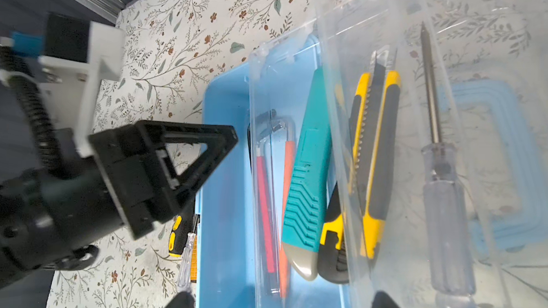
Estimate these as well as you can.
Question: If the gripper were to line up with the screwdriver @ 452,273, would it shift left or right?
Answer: right

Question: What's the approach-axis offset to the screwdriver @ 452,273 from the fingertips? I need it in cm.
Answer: ~2.5 centimeters

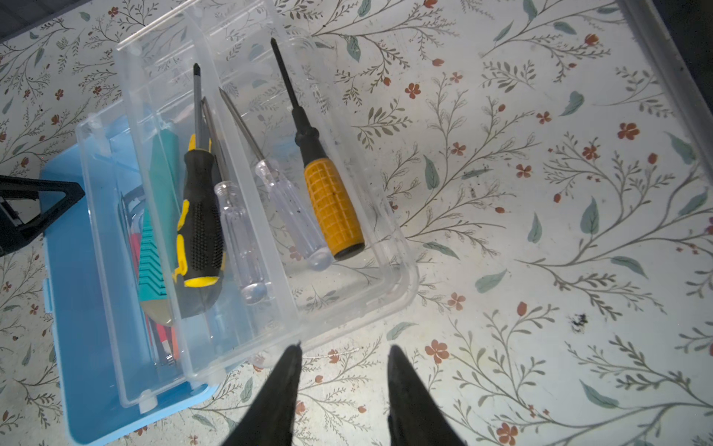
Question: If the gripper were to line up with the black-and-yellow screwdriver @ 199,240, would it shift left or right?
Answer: left

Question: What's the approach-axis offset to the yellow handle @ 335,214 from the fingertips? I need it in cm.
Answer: ~5.5 centimeters

